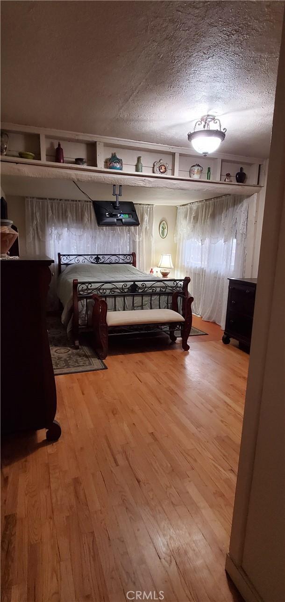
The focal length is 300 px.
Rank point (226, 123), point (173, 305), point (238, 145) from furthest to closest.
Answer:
point (173, 305) > point (238, 145) > point (226, 123)

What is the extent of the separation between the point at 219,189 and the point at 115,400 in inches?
111

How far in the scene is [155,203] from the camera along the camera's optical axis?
19.5ft

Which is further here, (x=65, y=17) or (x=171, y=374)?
(x=171, y=374)

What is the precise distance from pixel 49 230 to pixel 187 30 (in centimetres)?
432

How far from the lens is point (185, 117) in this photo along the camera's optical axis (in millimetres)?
2656

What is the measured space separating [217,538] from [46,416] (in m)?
1.15

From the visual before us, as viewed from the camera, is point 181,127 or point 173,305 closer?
point 181,127

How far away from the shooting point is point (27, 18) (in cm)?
151

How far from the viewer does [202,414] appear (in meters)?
2.31

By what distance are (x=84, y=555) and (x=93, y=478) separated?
426mm

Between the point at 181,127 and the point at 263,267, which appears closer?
the point at 263,267

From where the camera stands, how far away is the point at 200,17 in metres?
1.47

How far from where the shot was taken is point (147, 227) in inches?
240

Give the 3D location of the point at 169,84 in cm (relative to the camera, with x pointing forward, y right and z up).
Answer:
(208, 19, 152)

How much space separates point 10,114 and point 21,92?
1.67 feet

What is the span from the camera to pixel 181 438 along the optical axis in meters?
2.01

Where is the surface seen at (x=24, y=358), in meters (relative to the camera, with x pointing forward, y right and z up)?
(1.79, -0.71, -0.35)

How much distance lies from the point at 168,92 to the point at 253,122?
93cm

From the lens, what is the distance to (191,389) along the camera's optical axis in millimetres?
2703

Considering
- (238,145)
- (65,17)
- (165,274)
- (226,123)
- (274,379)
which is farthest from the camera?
(165,274)

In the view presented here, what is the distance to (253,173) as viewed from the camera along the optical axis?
13.0ft

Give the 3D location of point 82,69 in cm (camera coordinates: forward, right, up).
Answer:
(193, -39, 150)
